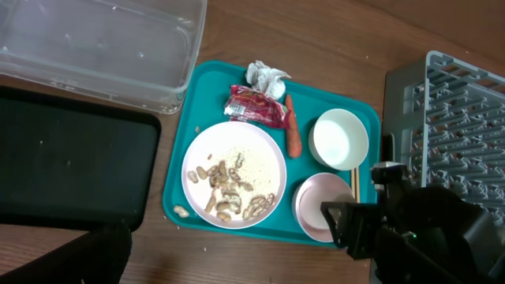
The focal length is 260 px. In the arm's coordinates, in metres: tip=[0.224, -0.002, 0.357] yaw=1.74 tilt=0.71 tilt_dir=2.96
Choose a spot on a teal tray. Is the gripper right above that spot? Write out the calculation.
Teal tray: pixel (216, 75)
Going straight down, the gripper lands at: (193, 202)
Gap right in the image ≈ 0.032 m
Gap up in the image ≈ 0.238 m
Image right, in the arm's axes = (cos(yaw), sin(yaw)) = (cos(1.74), sin(1.74)) = (-0.168, 0.986)
Image up, in the arm's axes = (-sin(yaw), cos(yaw)) = (-0.986, -0.168)
Move = gap right × image right + gap up × image up = 0.032 × (-0.168, 0.986) + 0.238 × (-0.986, -0.168) = (-0.240, -0.008) m
New position = tip + move = (0.224, -0.002) + (-0.240, -0.008) = (-0.016, -0.010) m
Length of the move = √((-0.240)² + (-0.008)²) = 0.240 m
Lined up (within 0.02 m)? 0.240 ≥ 0.02, so no
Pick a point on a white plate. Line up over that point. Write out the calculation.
White plate: pixel (230, 134)
Going straight down, the gripper lands at: (193, 202)
Gap right in the image ≈ 0.060 m
Gap up in the image ≈ 0.121 m
Image right, in the arm's axes = (cos(yaw), sin(yaw)) = (cos(1.74), sin(1.74)) = (-0.168, 0.986)
Image up, in the arm's axes = (-sin(yaw), cos(yaw)) = (-0.986, -0.168)
Move = gap right × image right + gap up × image up = 0.060 × (-0.168, 0.986) + 0.121 × (-0.986, -0.168) = (-0.129, 0.039) m
New position = tip + move = (0.224, -0.002) + (-0.129, 0.039) = (0.095, 0.037) m
Length of the move = √((-0.129)² + 0.039²) = 0.135 m
Already lined up (within 0.02 m)? 0.135 ≥ 0.02, so no
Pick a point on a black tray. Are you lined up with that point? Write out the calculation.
Black tray: pixel (80, 145)
Going straight down, the gripper lands at: (193, 202)
Gap right in the image ≈ -0.182 m
Gap up in the image ≈ 0.088 m
Image right, in the arm's axes = (cos(yaw), sin(yaw)) = (cos(1.74), sin(1.74)) = (-0.168, 0.986)
Image up, in the arm's axes = (-sin(yaw), cos(yaw)) = (-0.986, -0.168)
Move = gap right × image right + gap up × image up = -0.182 × (-0.168, 0.986) + 0.088 × (-0.986, -0.168) = (-0.056, -0.194) m
New position = tip + move = (0.224, -0.002) + (-0.056, -0.194) = (0.168, -0.196) m
Length of the move = √((-0.056)² + (-0.194)²) = 0.202 m
Lined up (within 0.02 m)? 0.202 ≥ 0.02, so no
